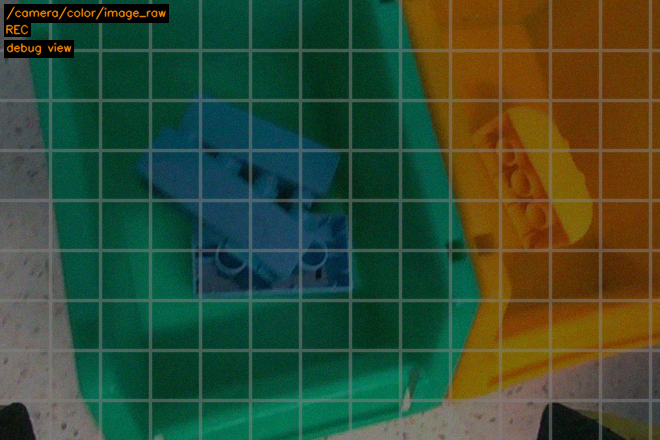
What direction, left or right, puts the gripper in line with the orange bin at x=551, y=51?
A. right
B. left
A. right

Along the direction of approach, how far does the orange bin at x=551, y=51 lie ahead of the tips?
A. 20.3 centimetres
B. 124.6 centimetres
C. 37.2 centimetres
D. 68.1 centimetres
A. 20.3 centimetres

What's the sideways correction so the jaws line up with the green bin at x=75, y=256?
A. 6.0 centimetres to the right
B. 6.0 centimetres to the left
B. 6.0 centimetres to the left

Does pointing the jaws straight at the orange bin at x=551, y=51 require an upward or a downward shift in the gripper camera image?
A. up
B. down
A. up

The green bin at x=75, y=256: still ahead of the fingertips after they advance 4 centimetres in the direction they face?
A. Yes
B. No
A. Yes

